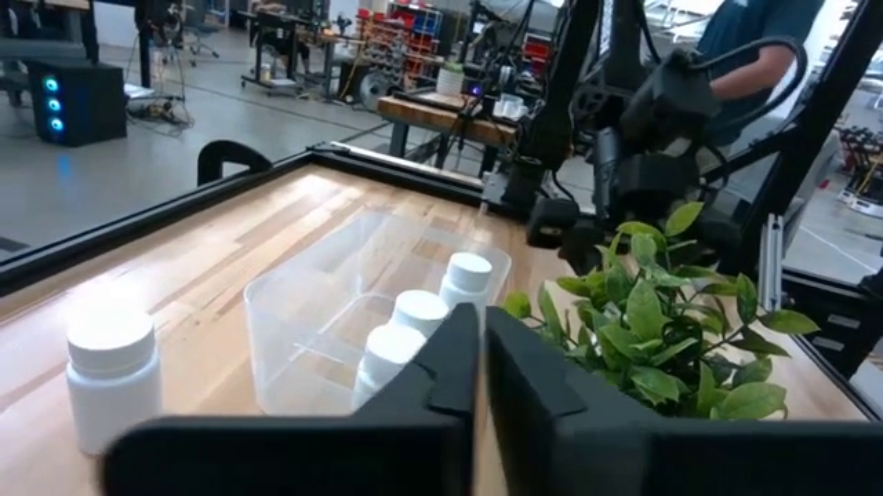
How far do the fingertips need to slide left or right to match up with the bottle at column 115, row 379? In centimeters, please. left by 17.4
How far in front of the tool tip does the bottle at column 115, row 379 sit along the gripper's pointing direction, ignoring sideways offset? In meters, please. 0.088
